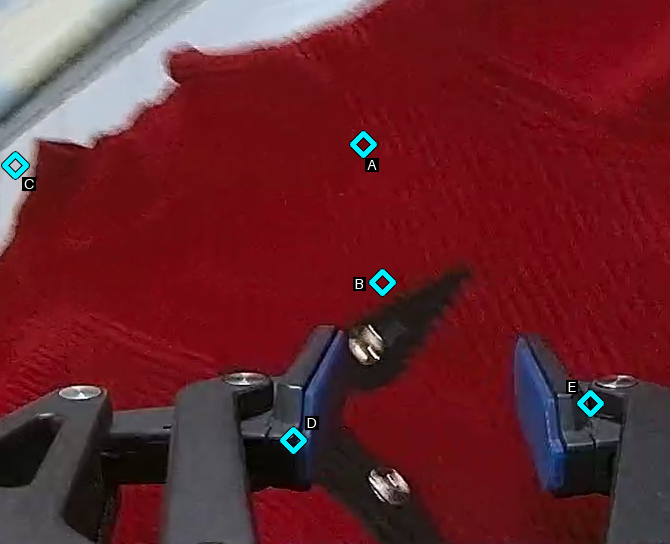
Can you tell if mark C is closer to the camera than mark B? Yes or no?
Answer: no
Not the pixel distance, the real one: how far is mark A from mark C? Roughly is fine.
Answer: about 286 mm
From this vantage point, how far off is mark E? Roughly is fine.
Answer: about 98 mm
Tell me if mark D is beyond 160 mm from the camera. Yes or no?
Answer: no
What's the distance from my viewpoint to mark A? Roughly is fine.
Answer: about 314 mm
